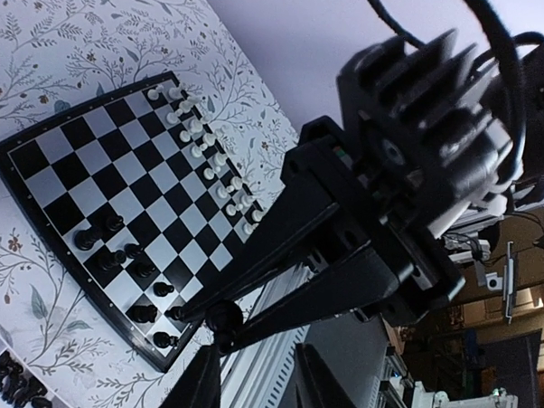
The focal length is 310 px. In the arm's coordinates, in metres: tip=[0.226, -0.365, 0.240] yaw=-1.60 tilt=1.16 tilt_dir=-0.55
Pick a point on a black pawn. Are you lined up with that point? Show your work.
Black pawn: at (85, 237)
Where the gripper would land if lowered vertically: (69, 335)
Error right in the image ≈ -0.007 m, after correcting for the viewing angle (in raw pixels, the point is right of the landing spot)
Error up in the image ≈ 0.091 m
Image right, in the arm's axes = (cos(yaw), sin(yaw)) = (cos(-1.60), sin(-1.60)) = (-0.029, -1.000)
Image up, in the arm's axes = (-sin(yaw), cos(yaw)) = (1.000, -0.029)
Move = error right · image right + error up · image up = -0.007 · (-0.029, -1.000) + 0.091 · (1.000, -0.029) = (0.091, 0.004) m
New position = tip + move = (0.226, -0.365) + (0.091, 0.004) = (0.317, -0.361) m
Distance to move = √(0.091² + 0.004²) = 0.091 m
Lined up (within 0.02 m)? 0.091 ≥ 0.02, so no
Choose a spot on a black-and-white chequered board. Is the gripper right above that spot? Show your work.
Black-and-white chequered board: at (107, 157)
Where the gripper would land if lowered vertically: (69, 335)
Error right in the image ≈ -0.002 m
Error up in the image ≈ 0.183 m
Image right, in the arm's axes = (cos(yaw), sin(yaw)) = (cos(-1.60), sin(-1.60)) = (-0.029, -1.000)
Image up, in the arm's axes = (-sin(yaw), cos(yaw)) = (1.000, -0.029)
Move = error right · image right + error up · image up = -0.002 · (-0.029, -1.000) + 0.183 · (1.000, -0.029) = (0.183, -0.003) m
New position = tip + move = (0.226, -0.365) + (0.183, -0.003) = (0.409, -0.368) m
Distance to move = √(0.183² + (-0.003)²) = 0.183 m
Lined up (within 0.02 m)? 0.183 ≥ 0.02, so no
